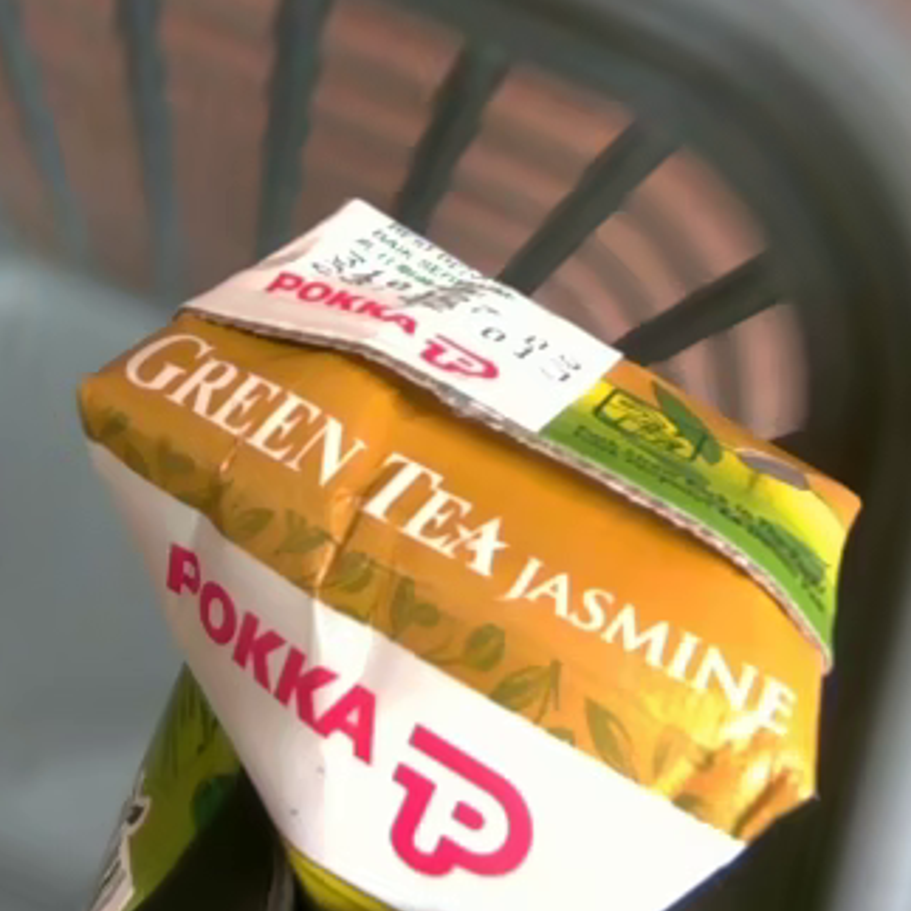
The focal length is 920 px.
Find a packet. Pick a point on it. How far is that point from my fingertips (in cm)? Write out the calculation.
Where the fingertips would meet: at (409, 758), depth ~ 9.5 cm
Packet: at (492, 559), depth ~ 6.8 cm
Forward = object depth - fingertip depth = 6.8 - 9.5 = -2.7 cm
Right of the fingertips ~ 0.6 cm
Down from the fingertips ~ -2.4 cm
Distance = sqrt(forward**2 + right**2 + down**2) = sqrt((-2.7)**2 + 0.6**2 + (-2.4)**2) = 3.7 cm
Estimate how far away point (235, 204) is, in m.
0.254
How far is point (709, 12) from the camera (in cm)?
14.6
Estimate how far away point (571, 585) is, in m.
0.068
